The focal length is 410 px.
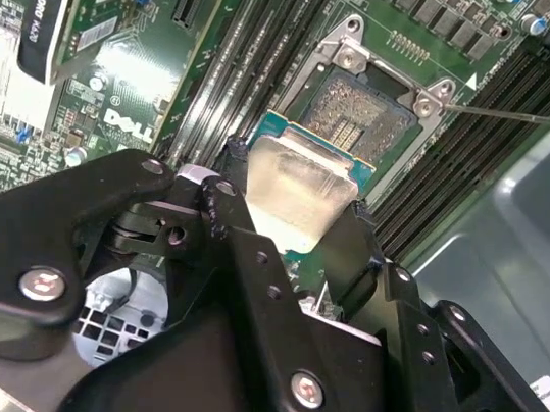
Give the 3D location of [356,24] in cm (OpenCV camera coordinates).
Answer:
(3.7, -8.1, 18.4)

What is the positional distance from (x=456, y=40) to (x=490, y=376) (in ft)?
0.481

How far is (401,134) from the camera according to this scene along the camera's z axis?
21.0 cm

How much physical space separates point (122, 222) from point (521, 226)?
19.6 centimetres

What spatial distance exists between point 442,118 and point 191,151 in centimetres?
13.1

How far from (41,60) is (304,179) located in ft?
0.305

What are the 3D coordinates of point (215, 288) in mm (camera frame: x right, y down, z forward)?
(-13, 18, 88)

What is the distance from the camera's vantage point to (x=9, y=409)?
0.174 ft

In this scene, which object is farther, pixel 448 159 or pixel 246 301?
pixel 448 159

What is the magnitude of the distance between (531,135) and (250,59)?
0.151m

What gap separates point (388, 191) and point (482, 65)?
77 mm

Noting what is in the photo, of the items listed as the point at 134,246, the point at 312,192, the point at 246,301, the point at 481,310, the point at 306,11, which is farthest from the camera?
the point at 481,310

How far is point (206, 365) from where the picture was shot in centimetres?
6.4

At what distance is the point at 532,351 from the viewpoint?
17.3 cm

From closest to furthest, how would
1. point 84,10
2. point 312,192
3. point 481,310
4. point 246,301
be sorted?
point 246,301 < point 84,10 < point 312,192 < point 481,310

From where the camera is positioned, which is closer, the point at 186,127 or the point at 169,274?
the point at 169,274

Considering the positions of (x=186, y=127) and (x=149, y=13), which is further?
(x=186, y=127)

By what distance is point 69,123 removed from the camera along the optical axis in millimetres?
207

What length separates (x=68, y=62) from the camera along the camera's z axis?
0.136 m

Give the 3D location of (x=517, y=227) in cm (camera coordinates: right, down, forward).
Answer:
(12.4, 1.1, 20.8)

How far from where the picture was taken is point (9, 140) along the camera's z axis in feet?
0.699

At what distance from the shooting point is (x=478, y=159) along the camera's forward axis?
21.8 cm

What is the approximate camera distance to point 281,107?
0.669 ft
